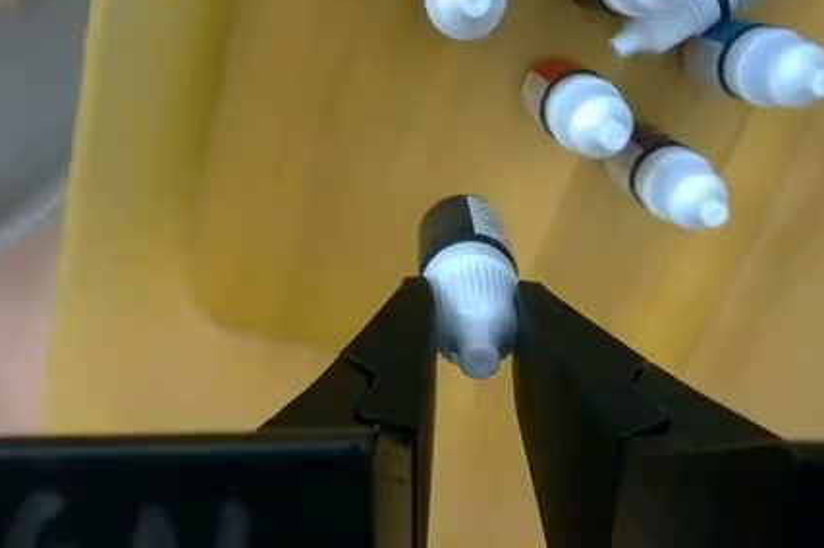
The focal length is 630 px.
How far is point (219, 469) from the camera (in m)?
0.035
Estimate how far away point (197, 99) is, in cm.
16.5
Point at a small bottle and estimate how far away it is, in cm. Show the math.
Location: (574, 103)
Opposite edges: (560, 143), (594, 76)
Size in pixels = √((594 − 560)² + (143 − 76)²) = 75 px
True size ≈ 1.7 cm
Distance from the camera = focal length × true size ÷ size in pixels = 630 × 1.7 ÷ 75 = 14.3 cm
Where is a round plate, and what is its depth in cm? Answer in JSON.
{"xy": [12, 45], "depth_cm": 15.7}
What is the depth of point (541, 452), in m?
0.086
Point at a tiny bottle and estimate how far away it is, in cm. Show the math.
Location: (664, 174)
Opposite edges: (649, 211), (695, 155)
Size in pixels = √((695 − 649)² + (211 − 155)²) = 72 px
True size ≈ 1.7 cm
Distance from the camera = focal length × true size ÷ size in pixels = 630 × 1.7 ÷ 72 = 14.9 cm
